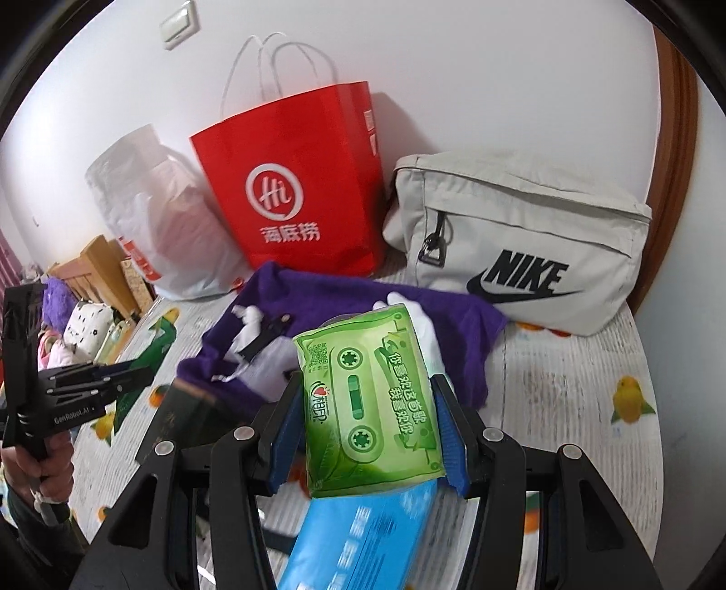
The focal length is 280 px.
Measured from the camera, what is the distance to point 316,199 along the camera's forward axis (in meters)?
0.325

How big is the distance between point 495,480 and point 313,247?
0.368 meters

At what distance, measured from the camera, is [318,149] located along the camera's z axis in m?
0.275

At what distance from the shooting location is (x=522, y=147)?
31.1 centimetres

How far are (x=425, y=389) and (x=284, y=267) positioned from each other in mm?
374

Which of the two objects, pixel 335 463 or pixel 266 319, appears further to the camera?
pixel 266 319

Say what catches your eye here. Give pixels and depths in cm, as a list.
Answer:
- purple towel [468, 331]: 29.0 cm
- dark box [182, 427]: 21.8 cm
- light green tissue pack [370, 400]: 9.7 cm

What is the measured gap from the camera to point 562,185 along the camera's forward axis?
0.766 feet

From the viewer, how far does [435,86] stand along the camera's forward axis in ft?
0.924

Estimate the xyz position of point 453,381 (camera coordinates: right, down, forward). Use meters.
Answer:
(0.083, 0.071, 0.258)

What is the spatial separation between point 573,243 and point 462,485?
0.948 feet

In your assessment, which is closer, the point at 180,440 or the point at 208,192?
the point at 180,440

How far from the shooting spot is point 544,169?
251 mm

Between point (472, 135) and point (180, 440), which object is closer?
point (180, 440)

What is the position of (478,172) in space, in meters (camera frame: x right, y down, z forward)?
(0.114, -0.142, 0.251)

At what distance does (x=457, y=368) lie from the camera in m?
0.269

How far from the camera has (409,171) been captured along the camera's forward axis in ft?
0.941

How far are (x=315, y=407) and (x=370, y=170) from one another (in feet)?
1.057
